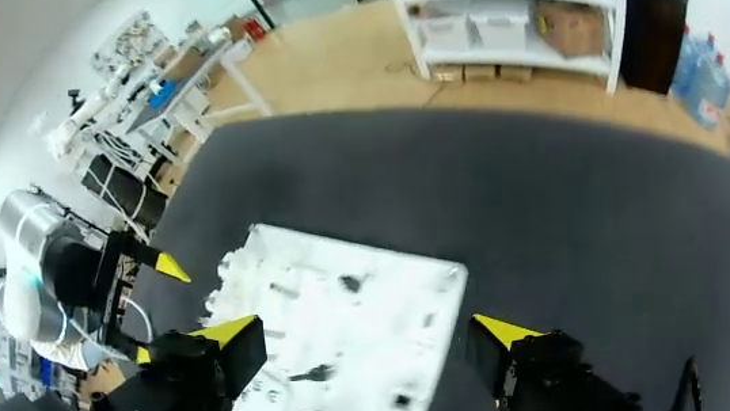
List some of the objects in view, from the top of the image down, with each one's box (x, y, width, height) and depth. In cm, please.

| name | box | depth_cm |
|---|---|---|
| brown cardboard box | [537, 1, 68, 56] | 86.0 |
| white storage bin | [469, 1, 60, 49] | 105.1 |
| white storage bin | [417, 14, 54, 36] | 120.7 |
| brown cardboard box | [223, 15, 23, 27] | 257.0 |
| red object | [244, 18, 22, 24] | 280.0 |
| brown cardboard box | [153, 45, 25, 24] | 177.5 |
| brown cardboard box | [163, 46, 41, 34] | 121.4 |
| brown cardboard box | [463, 64, 34, 17] | 133.6 |
| brown cardboard box | [429, 64, 34, 17] | 143.0 |
| brown cardboard box | [208, 64, 19, 24] | 279.0 |
| brown cardboard box | [499, 65, 34, 18] | 123.4 |

